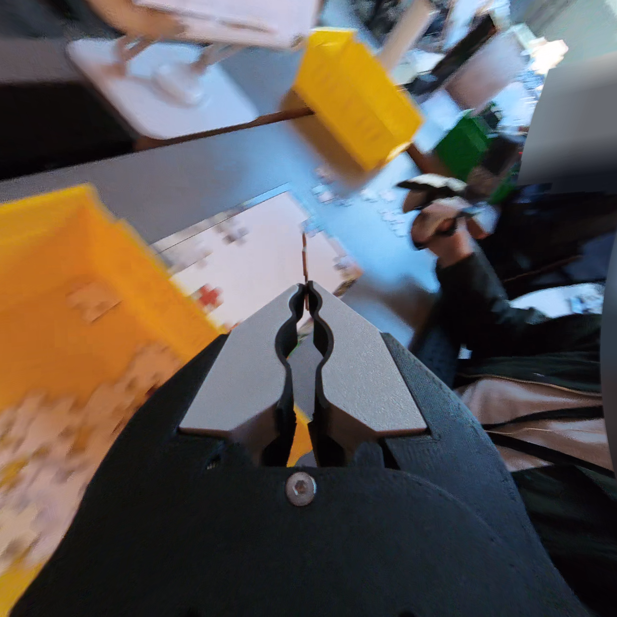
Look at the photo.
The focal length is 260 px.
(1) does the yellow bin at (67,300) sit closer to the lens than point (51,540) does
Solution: No
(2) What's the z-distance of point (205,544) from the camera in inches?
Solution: 1.7 in, roughly.
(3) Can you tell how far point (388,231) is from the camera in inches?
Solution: Its depth is about 23.3 in.
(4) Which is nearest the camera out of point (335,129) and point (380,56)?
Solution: Looks like point (335,129).
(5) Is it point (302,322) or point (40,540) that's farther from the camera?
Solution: That would be point (302,322).
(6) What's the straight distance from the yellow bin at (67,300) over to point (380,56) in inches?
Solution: Estimated: 42.8 in.
